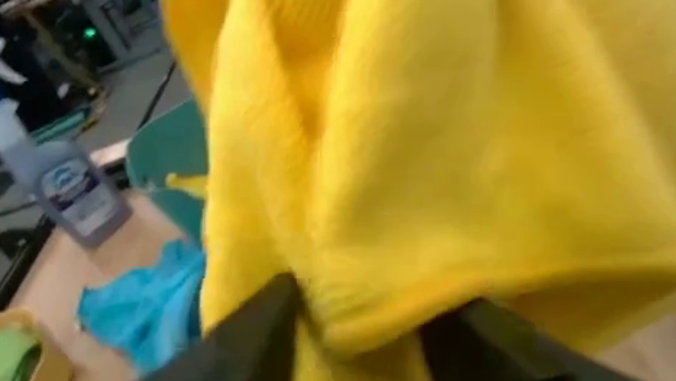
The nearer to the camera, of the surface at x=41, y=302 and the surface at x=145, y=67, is the surface at x=41, y=302.
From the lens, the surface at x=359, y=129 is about 92 mm away.
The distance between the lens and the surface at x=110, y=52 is 5189 mm.
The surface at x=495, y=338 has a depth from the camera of 72 mm.
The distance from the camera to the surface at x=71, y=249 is 681 mm.
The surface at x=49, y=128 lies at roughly 4401 mm from the camera.
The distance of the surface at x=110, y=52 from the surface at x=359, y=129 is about 5901 mm.
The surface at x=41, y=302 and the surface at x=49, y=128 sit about 4550 mm from each other.
